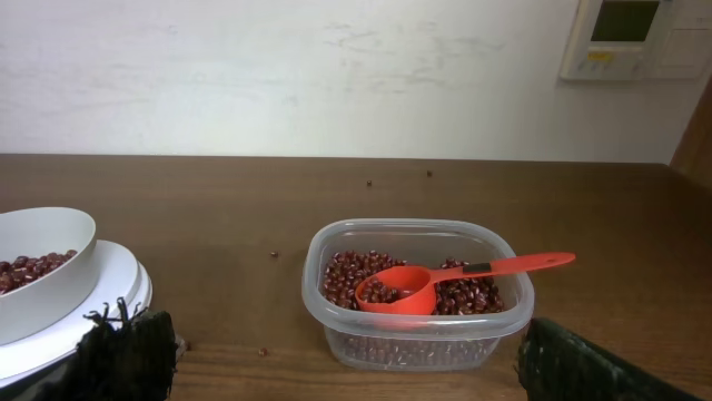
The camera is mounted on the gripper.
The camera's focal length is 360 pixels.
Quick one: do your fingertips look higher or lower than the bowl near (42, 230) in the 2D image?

lower

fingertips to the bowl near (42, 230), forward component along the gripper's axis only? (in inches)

7.5

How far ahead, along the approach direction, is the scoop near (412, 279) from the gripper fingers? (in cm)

15.8

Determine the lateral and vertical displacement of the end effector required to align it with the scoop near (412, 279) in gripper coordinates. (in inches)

right: 1.8, down: 4.0

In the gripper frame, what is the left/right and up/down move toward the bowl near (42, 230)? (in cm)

left: 26.4, down: 7.8

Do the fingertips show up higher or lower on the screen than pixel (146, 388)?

higher

